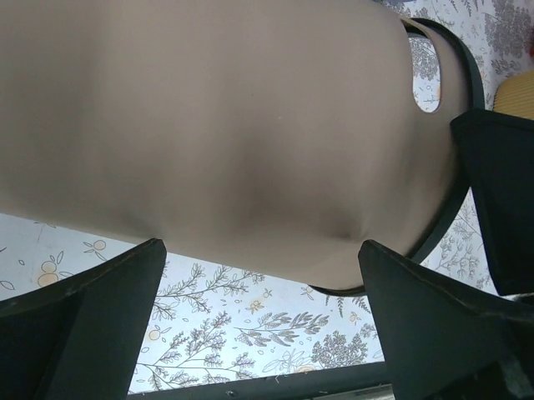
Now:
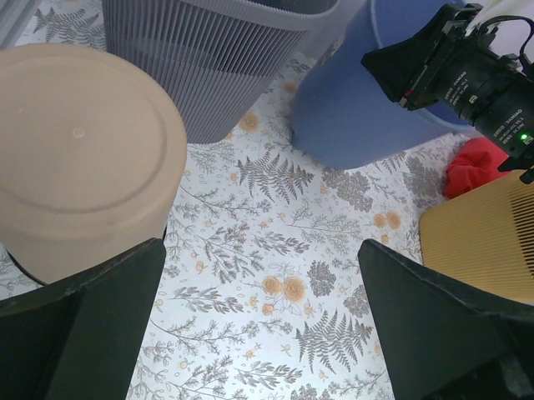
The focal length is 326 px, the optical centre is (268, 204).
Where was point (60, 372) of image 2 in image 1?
on the gripper
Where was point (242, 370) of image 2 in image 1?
[246, 328]
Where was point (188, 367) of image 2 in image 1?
[163, 337]
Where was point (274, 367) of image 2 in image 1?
[290, 318]
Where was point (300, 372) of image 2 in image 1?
[326, 318]
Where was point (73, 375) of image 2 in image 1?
on the gripper
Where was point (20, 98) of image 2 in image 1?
out of view
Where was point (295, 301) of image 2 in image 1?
hidden
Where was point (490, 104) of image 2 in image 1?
out of view
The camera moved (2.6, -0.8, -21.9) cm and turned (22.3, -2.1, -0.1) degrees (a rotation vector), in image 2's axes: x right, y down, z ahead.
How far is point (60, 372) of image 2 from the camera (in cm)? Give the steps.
Match in image 1: it moves with the camera, so can't triangulate
Estimated depth: about 7.5 cm
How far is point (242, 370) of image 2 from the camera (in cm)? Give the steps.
Match in image 1: (246, 328)
Lens distortion: small
Corrected for the turn = (246, 328) rotated by (-22.3, 2.1, 0.1) degrees = (253, 509)
Shift in y = 509 - 370 = 139 px
Pixels from centre = 509 - 204 = 305 px
Depth = (focal length * move down - pixels from centre * move ahead) / shift = (326 * (-0.8) - 305 * (-21.9)) / 139 = (-260.8 - (-6679.5)) / 139 = 6418.7 / 139 = 46.2 cm
